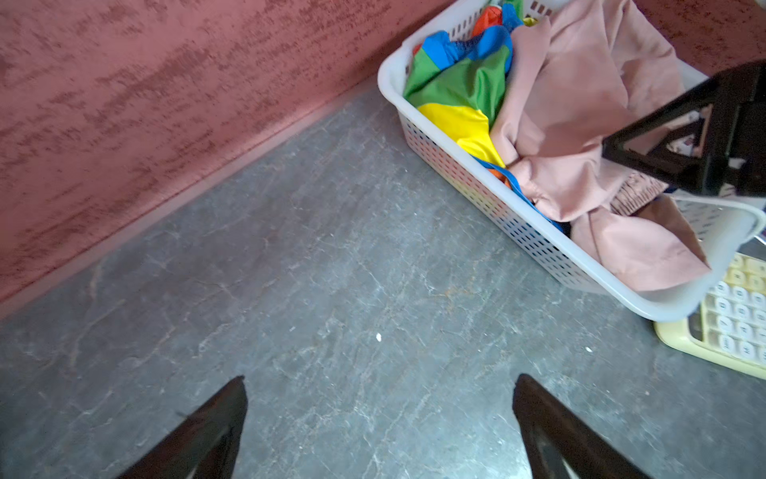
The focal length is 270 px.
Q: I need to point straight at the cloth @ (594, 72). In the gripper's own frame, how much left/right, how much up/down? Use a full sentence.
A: To line the gripper up with the cloth @ (594, 72) in its own frame, it should move 23.7 cm right and 10.7 cm up.
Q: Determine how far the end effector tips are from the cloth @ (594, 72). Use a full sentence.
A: The straight-line distance between the gripper tips and the cloth @ (594, 72) is 37.6 cm.
